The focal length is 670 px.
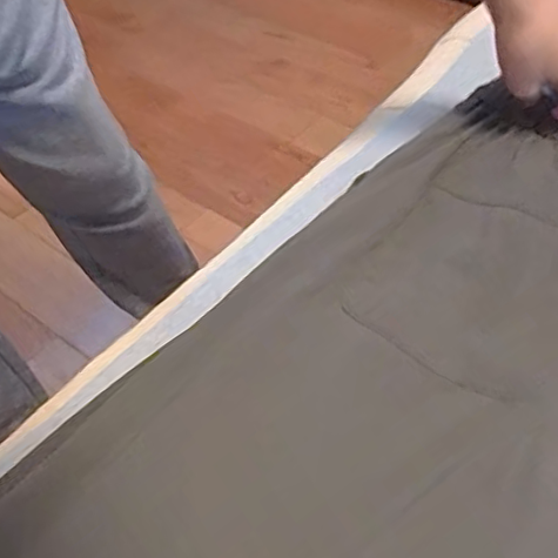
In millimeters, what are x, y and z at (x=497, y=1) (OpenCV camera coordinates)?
(153, -193, 454)

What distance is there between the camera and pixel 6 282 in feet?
3.900

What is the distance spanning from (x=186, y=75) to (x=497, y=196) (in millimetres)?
1331

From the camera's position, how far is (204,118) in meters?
1.579

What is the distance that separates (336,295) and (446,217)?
4.31 inches

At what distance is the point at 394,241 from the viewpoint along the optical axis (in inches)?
19.34

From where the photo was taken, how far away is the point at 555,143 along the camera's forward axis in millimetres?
537

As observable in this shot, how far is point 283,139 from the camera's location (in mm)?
1491

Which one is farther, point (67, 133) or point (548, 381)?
point (67, 133)

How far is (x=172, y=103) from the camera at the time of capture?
1.603 m

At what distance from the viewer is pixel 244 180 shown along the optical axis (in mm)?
1397

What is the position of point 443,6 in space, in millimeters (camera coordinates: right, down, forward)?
(482, -794, 1905)

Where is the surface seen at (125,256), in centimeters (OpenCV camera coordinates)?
(-19.9, -3.0, 88.2)

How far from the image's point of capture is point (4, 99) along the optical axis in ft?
2.013

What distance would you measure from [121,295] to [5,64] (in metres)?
0.406

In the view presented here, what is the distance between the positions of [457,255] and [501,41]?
0.161m

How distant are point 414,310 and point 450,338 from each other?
3.1cm

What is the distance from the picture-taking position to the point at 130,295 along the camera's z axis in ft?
3.042

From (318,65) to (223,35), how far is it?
0.304m
